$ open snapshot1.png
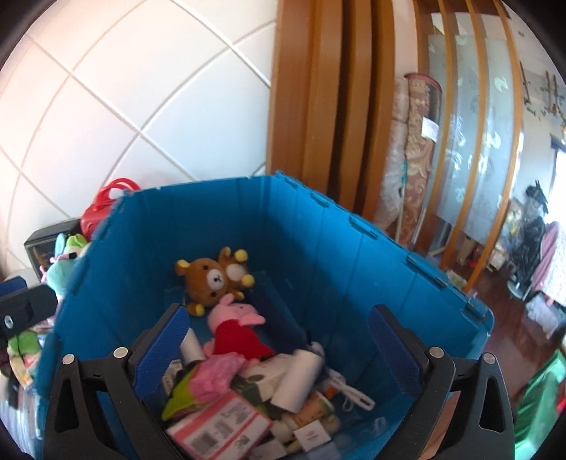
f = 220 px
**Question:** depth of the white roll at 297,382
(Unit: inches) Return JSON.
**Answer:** {"value_in": 10.7}

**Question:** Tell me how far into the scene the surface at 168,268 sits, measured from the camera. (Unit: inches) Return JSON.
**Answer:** {"value_in": 20.4}

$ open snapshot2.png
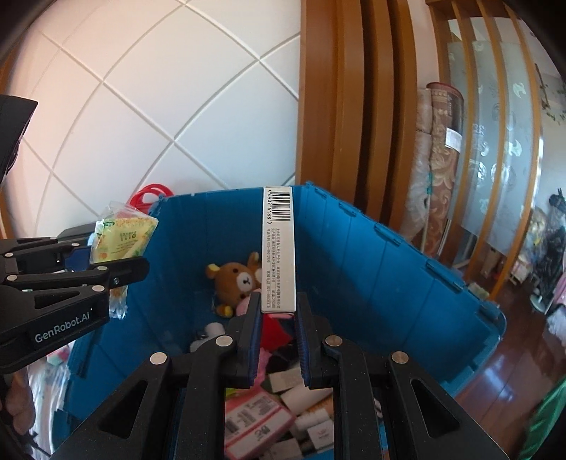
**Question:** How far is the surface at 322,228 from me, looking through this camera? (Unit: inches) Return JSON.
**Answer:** {"value_in": 18.8}

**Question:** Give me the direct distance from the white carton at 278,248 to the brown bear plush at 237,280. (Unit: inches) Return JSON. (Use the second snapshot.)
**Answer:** {"value_in": 16.3}

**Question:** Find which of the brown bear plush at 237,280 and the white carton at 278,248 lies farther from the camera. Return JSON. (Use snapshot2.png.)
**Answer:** {"value": "brown bear plush"}

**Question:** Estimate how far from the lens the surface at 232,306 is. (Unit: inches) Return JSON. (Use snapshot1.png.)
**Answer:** {"value_in": 17.2}

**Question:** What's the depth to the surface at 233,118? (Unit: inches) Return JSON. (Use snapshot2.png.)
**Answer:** {"value_in": 24.8}

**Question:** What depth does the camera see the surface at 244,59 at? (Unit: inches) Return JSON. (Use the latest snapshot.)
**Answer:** {"value_in": 21.0}

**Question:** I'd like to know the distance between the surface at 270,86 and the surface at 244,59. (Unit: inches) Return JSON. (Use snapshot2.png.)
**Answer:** {"value_in": 5.5}

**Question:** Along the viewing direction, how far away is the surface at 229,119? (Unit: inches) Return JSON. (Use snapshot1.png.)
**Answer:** {"value_in": 24.3}

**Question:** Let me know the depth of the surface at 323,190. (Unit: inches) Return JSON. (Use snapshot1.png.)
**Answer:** {"value_in": 28.3}

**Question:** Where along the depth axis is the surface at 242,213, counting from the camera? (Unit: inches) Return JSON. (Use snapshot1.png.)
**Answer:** {"value_in": 21.5}

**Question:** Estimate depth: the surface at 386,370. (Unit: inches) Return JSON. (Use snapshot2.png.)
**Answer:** {"value_in": 2.4}

